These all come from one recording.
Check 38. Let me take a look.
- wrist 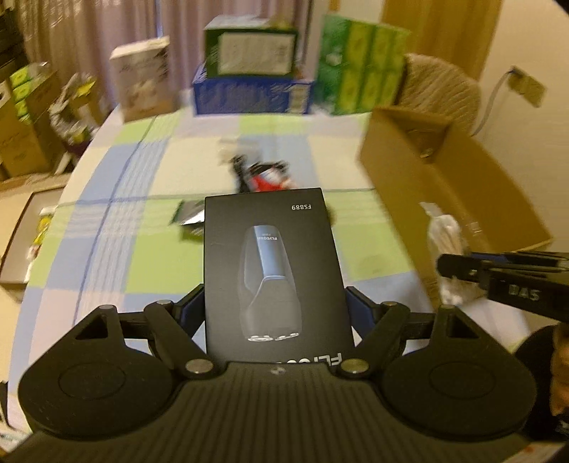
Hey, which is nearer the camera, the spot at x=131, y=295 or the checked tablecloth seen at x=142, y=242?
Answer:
The spot at x=131, y=295.
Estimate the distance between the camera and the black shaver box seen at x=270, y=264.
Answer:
About 14.3 cm.
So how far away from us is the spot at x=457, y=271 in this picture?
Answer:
About 17.2 cm.
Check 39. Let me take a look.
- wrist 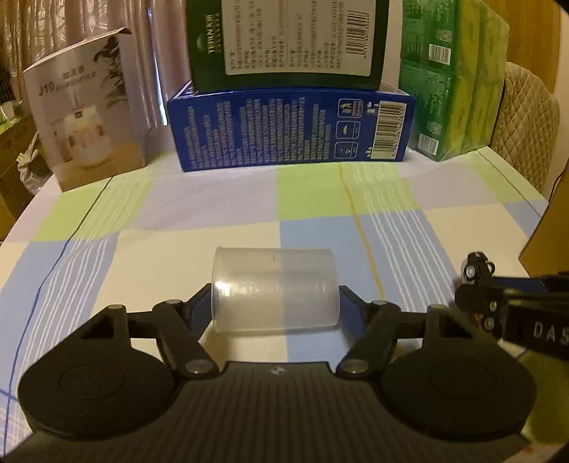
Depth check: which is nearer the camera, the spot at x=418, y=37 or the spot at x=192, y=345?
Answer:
The spot at x=192, y=345.
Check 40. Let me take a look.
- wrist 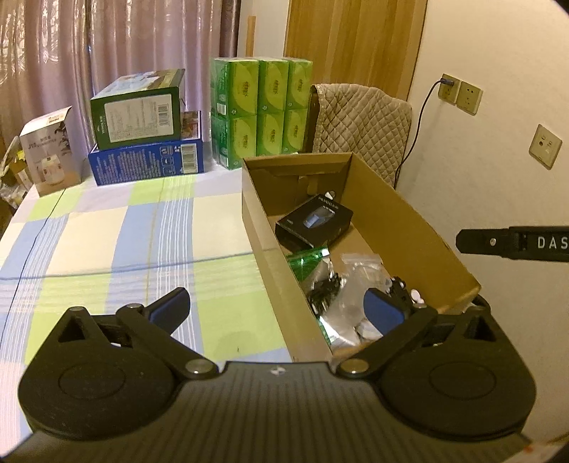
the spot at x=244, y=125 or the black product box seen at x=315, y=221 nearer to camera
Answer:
The black product box seen at x=315, y=221.
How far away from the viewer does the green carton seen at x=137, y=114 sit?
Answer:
About 45.7 cm.
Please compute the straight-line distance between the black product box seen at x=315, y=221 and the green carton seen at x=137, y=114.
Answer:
About 41.7 cm.
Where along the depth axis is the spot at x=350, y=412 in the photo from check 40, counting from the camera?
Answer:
About 4.6 cm.
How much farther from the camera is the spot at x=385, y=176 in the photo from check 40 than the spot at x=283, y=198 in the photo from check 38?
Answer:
77.9 cm.
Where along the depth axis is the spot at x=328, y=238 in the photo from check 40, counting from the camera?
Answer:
About 43.2 cm.
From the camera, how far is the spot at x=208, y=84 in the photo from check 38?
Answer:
About 50.3 cm.
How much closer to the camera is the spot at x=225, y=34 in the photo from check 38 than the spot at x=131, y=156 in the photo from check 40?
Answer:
8.6 cm.
